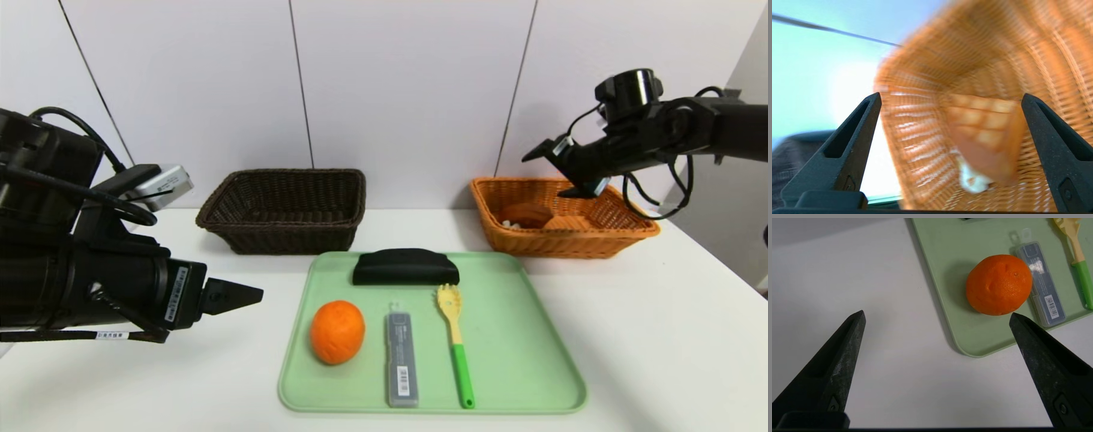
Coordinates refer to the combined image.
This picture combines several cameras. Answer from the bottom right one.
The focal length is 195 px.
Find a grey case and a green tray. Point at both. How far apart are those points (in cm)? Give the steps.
Grey case: at (1043, 282), depth: about 27.8 cm
Green tray: at (946, 260), depth: about 27.6 cm
Gap in the image plane: about 14.3 cm
Depth gap = 27.8 - 27.6 = 0.2 cm
Distance = sqrt(gap in the image plane^2 + depth gap^2) = sqrt(14.3^2 + 0.2^2) = 14.3 cm
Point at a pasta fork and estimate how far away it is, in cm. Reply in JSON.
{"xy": [1079, 254], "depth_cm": 29.3}
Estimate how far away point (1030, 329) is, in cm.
10.1
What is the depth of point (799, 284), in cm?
24.8
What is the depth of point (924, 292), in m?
0.270
